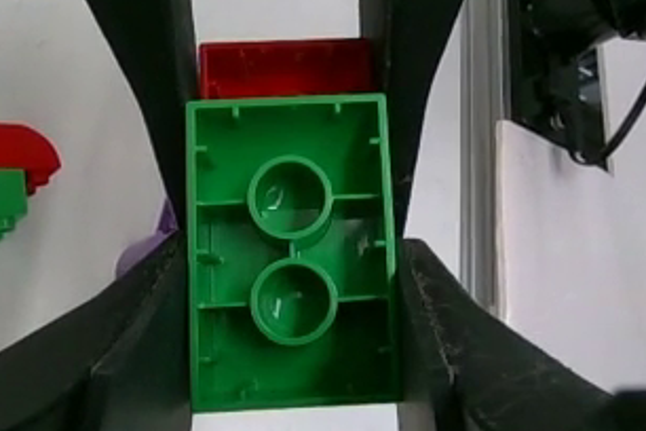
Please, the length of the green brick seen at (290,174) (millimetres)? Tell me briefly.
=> 49 mm end to end.
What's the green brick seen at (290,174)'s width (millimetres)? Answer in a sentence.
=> That'd be about 32 mm.
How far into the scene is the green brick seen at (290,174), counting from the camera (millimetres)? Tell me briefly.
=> Maybe 136 mm.
